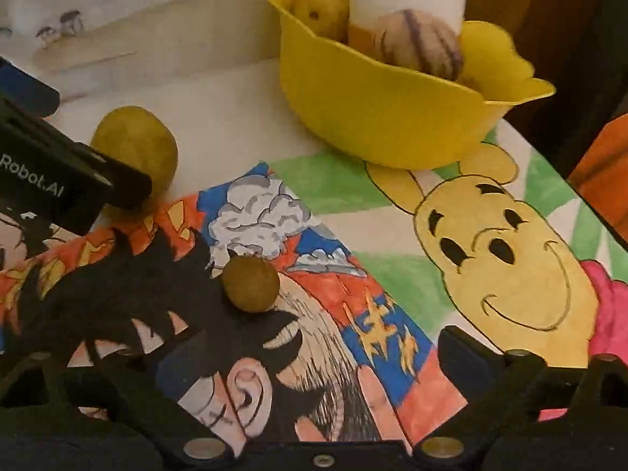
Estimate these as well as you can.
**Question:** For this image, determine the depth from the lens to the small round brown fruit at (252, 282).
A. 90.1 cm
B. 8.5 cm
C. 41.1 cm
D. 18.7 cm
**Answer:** D. 18.7 cm

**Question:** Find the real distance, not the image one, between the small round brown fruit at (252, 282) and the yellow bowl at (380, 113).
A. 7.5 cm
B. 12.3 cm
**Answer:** B. 12.3 cm

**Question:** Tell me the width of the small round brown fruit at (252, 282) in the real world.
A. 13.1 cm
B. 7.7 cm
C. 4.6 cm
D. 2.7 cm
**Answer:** D. 2.7 cm

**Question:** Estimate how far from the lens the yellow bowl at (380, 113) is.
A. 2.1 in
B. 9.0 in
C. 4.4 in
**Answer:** B. 9.0 in

